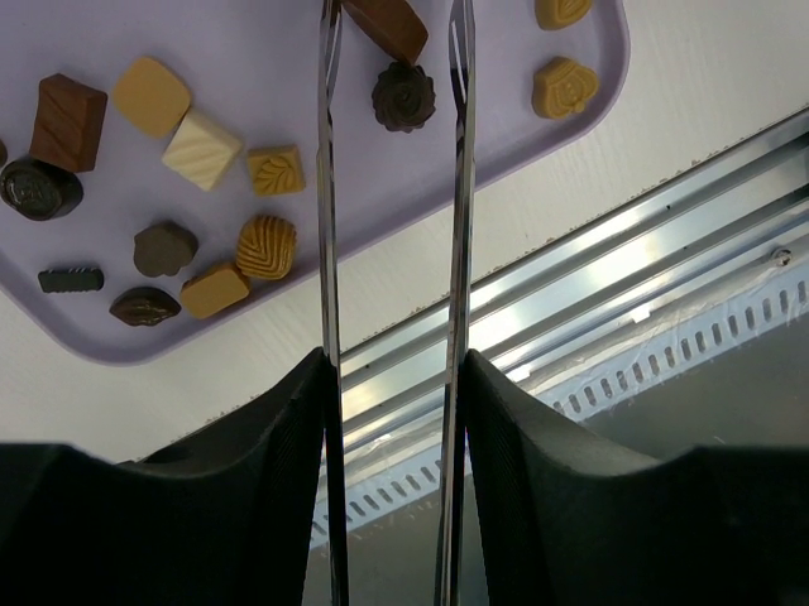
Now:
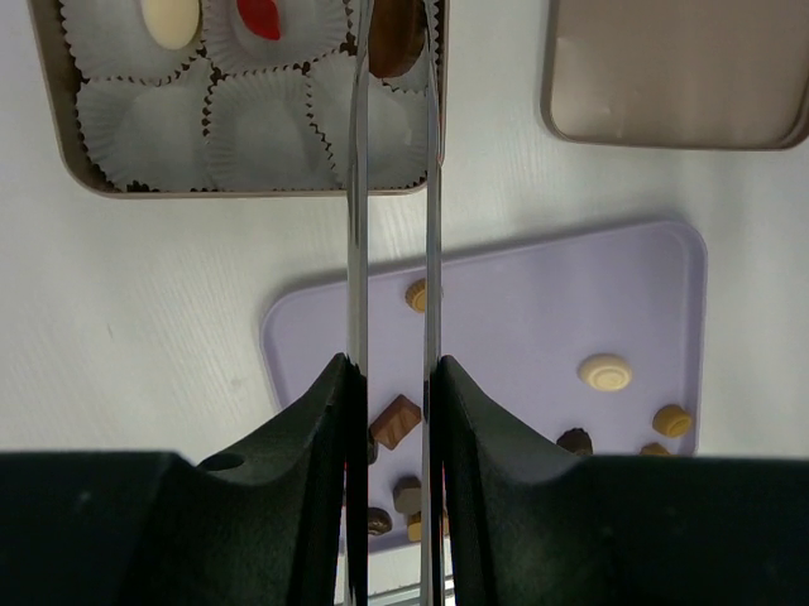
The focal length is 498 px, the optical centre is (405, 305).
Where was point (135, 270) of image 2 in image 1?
out of view
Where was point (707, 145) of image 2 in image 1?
out of view
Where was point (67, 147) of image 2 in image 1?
out of view
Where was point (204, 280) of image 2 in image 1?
out of view
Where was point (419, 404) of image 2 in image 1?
[103, 91]
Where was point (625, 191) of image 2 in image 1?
out of view
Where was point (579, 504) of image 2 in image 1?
on the gripper
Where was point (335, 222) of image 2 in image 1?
out of view
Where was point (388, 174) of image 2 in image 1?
out of view
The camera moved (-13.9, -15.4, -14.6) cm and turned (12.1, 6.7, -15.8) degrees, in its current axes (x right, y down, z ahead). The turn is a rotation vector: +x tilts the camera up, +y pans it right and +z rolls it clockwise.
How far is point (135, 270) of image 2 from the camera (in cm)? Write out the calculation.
Same point in image 1: out of view, so can't triangulate
Estimated depth ~ 30.6 cm
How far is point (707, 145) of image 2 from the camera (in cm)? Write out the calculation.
Same point in image 1: out of view, so can't triangulate
Estimated depth ~ 32.6 cm
